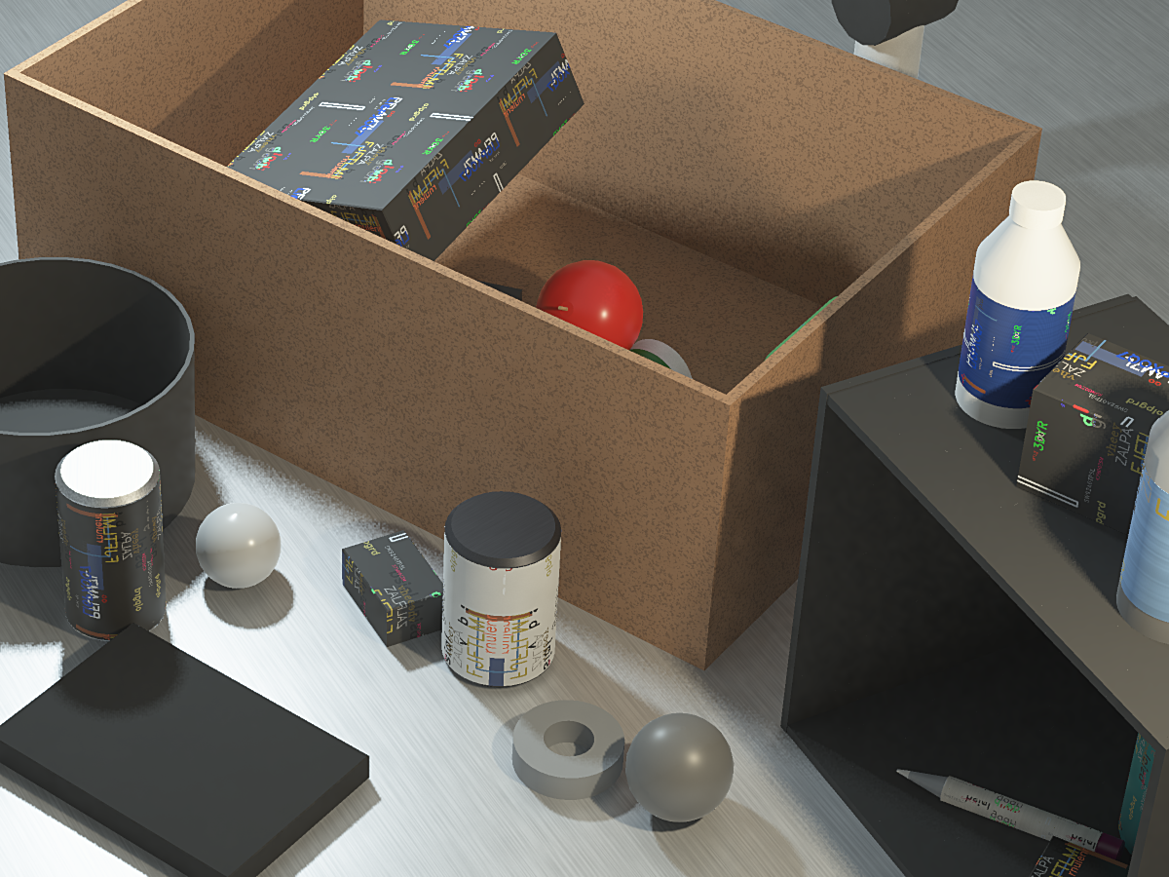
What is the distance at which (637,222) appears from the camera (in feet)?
7.907

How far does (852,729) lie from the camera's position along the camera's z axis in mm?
1973

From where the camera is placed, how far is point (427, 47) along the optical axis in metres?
2.203

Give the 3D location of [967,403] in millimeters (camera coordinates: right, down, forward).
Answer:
(223, -20, 1795)

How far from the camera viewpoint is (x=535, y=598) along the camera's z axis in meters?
1.955

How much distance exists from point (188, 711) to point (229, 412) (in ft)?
1.010

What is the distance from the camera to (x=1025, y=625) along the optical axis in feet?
6.680

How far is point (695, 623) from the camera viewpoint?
2001 mm

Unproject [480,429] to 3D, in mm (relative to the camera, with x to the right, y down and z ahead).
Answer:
(-68, -6, 2030)

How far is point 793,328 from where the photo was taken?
2315 millimetres

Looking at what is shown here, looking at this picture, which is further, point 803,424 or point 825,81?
point 825,81

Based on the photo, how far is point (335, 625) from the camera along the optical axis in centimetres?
203.7

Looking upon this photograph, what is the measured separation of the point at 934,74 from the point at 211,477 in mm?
798

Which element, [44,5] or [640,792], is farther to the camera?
[44,5]

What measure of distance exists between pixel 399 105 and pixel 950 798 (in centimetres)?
62.2

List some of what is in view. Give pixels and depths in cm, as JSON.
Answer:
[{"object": "box", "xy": [394, 588], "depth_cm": 202.0}, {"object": "ball", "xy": [679, 767], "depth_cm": 186.8}]

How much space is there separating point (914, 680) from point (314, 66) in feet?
2.487

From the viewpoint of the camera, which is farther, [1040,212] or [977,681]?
[977,681]
